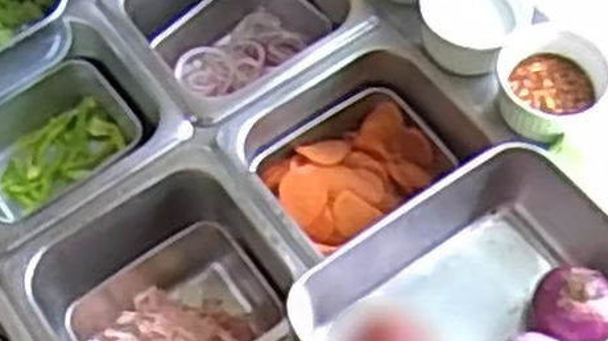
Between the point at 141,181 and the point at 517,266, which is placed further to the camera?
the point at 141,181

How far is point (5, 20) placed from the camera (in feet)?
2.51

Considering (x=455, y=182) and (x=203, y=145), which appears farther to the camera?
(x=203, y=145)

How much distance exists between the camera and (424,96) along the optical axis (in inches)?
30.37

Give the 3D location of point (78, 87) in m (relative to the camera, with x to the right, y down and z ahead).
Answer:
(-0.188, -0.069, 0.828)

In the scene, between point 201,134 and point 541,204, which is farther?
point 201,134

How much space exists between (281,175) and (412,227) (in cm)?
17.6

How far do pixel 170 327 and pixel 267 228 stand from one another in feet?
0.38

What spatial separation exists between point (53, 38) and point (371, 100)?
0.26 m

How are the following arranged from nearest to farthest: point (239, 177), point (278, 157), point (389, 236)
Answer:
1. point (389, 236)
2. point (239, 177)
3. point (278, 157)

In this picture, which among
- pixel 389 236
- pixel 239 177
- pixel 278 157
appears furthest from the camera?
pixel 278 157

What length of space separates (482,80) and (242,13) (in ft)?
0.78

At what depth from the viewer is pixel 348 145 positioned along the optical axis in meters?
0.78

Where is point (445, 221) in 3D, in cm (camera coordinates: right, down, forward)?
(8.7, 3.2, 63.0)

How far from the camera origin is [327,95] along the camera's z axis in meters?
0.78

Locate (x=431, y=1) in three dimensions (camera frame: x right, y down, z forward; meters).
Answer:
(0.094, -0.124, 0.741)

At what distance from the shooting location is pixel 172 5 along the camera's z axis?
0.82 meters

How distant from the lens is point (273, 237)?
2.267 ft

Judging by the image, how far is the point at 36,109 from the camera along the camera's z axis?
2.740 ft

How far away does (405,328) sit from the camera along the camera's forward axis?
1.857 feet

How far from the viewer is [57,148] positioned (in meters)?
0.83

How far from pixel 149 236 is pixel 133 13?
189 mm

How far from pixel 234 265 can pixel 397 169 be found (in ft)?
0.48
